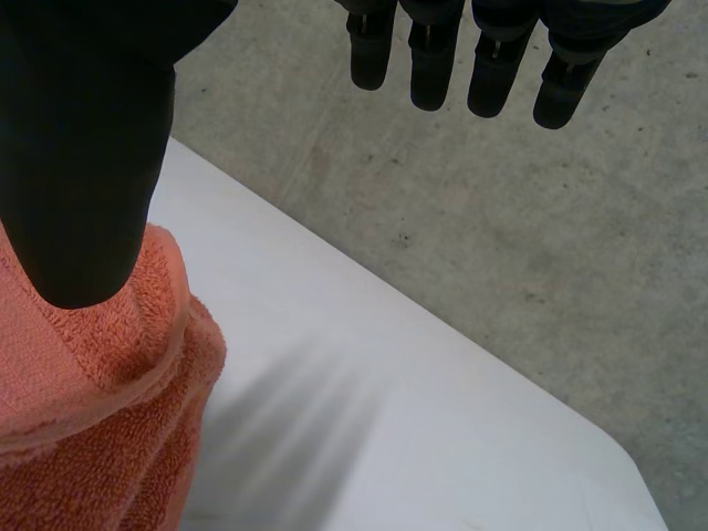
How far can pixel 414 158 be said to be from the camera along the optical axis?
650 mm

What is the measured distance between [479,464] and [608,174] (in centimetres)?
41.9

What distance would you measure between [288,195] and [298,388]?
1.418ft

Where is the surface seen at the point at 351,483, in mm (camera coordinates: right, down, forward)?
(1, 151, 295)

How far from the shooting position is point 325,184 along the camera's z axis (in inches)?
27.54

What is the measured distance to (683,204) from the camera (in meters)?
0.558

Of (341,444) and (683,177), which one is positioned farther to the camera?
(683,177)

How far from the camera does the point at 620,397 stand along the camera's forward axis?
628mm

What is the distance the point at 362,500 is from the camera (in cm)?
28.8

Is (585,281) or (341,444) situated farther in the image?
(585,281)

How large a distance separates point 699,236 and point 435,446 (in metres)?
0.461

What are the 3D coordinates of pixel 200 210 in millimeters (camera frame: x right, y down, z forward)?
(-189, -65, 550)

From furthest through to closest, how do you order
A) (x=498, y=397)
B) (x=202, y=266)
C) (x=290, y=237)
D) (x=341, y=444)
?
(x=290, y=237)
(x=498, y=397)
(x=202, y=266)
(x=341, y=444)

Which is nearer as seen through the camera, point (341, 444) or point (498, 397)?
point (341, 444)

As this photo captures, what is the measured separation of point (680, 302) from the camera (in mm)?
580

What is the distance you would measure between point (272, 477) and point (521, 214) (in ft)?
1.639

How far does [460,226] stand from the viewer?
2.129 feet

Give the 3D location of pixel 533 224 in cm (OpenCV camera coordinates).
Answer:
(26.1, -5.4, 61.8)

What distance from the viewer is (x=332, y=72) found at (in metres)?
0.661

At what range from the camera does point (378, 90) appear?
644mm

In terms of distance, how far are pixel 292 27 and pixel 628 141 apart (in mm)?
506

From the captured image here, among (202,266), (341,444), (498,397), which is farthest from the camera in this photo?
(498,397)

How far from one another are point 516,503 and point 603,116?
482 millimetres
